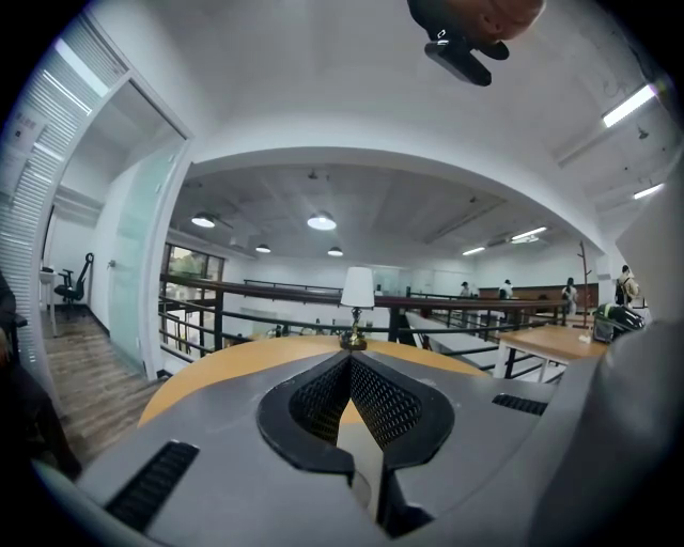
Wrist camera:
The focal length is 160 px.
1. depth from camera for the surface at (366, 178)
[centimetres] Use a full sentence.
Relative to the camera, the surface at (366, 178) sits at a depth of 304 cm.
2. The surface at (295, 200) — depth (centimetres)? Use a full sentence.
The camera sees the surface at (295, 200) at a depth of 393 cm.
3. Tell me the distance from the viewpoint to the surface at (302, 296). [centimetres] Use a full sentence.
The surface at (302, 296) lies at roughly 103 cm from the camera.
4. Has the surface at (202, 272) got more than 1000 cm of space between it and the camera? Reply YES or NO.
NO.
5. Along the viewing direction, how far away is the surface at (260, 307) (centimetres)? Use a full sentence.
The scene depth at the surface at (260, 307) is 576 cm.
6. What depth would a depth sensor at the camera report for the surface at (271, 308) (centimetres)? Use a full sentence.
From where the picture was taken, the surface at (271, 308) is about 579 cm away.
